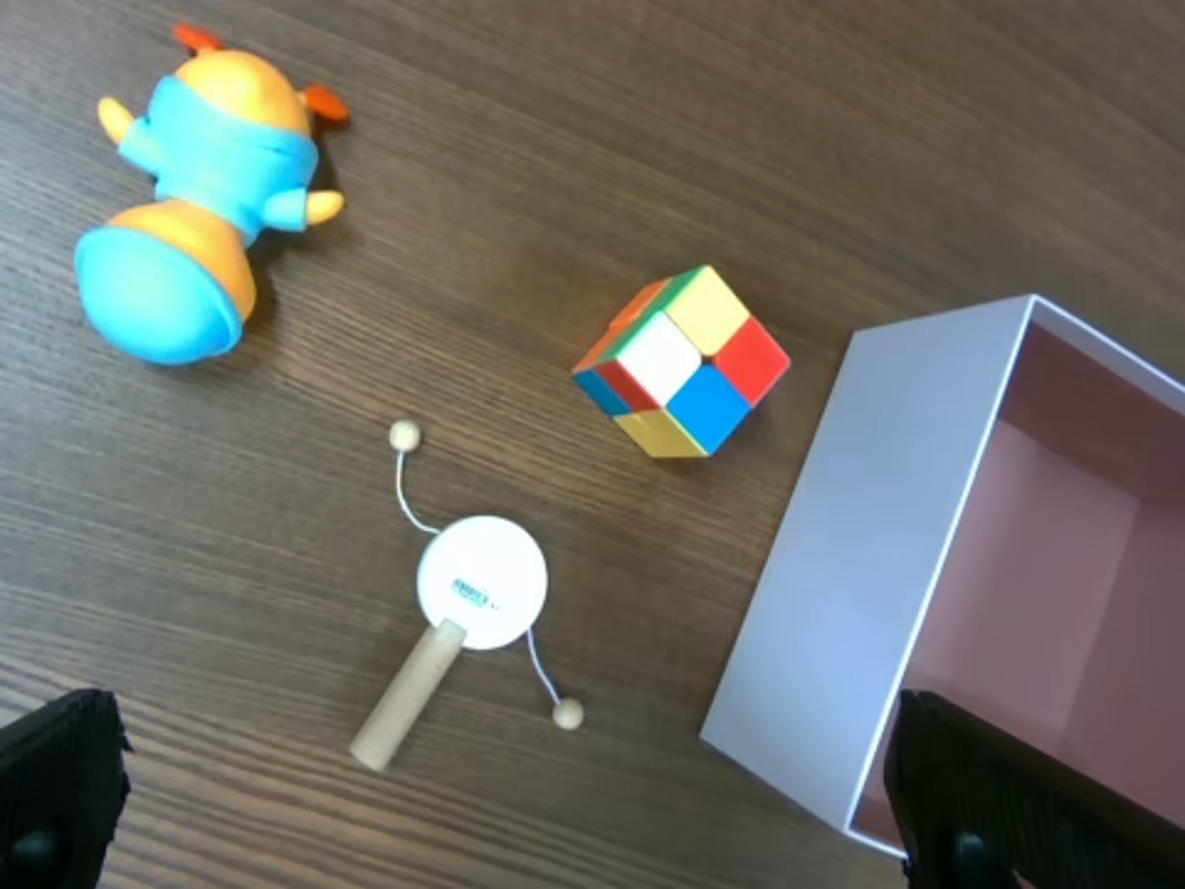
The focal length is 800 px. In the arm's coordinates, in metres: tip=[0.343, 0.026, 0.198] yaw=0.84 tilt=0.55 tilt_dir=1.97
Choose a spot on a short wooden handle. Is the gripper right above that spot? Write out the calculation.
Short wooden handle: at (435, 653)
Going straight down, the gripper lands at: (364, 552)
Error right in the picture ≈ 0.024 m
Error up in the picture ≈ -0.036 m
Picture right, in the arm's axes = (cos(yaw), sin(yaw)) = (cos(0.84), sin(0.84)) = (0.667, 0.745)
Picture up, in the arm's axes = (-sin(yaw), cos(yaw)) = (-0.745, 0.667)
Move = error right × picture right + error up × picture up = 0.024 × (0.667, 0.745) + (-0.036) × (-0.745, 0.667) = (0.043, -0.006) m
Target = tip + move = (0.343, 0.026) + (0.043, -0.006) = (0.386, 0.020) m
Distance to move = √(0.043² + (-0.006)²) = 0.043 m
Lined up (within 0.02 m)? 0.043 ≥ 0.02, so no
